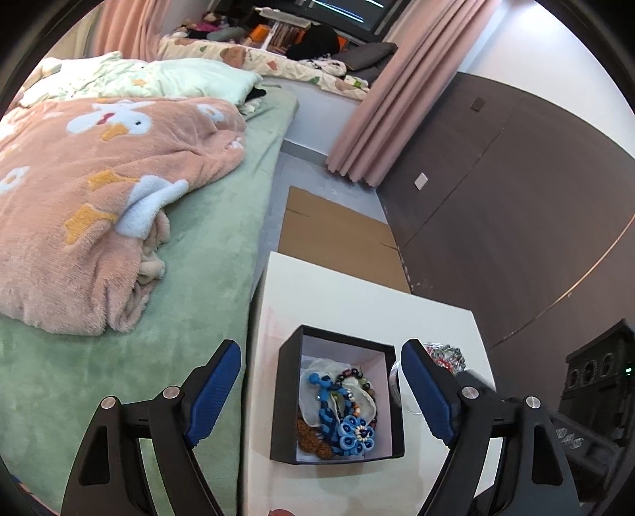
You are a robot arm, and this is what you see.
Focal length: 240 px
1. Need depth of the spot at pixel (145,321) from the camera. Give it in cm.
19.3 cm
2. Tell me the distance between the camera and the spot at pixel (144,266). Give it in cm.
20.0 cm
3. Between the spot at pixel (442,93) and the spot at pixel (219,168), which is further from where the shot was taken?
The spot at pixel (442,93)
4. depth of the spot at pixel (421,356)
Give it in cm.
9.3 cm
